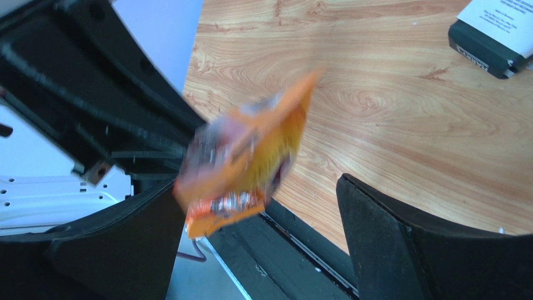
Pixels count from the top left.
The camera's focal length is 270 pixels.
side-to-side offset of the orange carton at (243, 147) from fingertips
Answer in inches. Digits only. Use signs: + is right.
-0.3
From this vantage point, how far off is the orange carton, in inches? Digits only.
4.5
